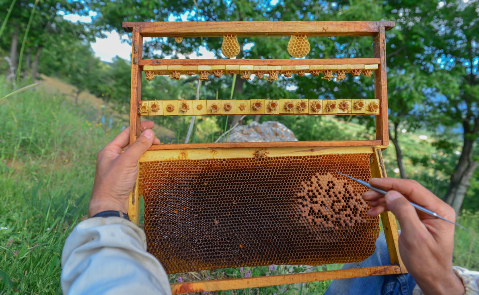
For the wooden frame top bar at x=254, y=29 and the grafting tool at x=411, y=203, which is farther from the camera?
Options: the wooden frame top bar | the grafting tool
the wooden frame top bar
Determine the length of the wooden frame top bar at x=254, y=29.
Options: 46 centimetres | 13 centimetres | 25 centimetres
46 centimetres
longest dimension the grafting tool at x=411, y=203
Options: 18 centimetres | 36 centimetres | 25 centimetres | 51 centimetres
18 centimetres
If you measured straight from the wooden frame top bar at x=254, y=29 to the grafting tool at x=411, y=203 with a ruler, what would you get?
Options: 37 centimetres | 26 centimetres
37 centimetres
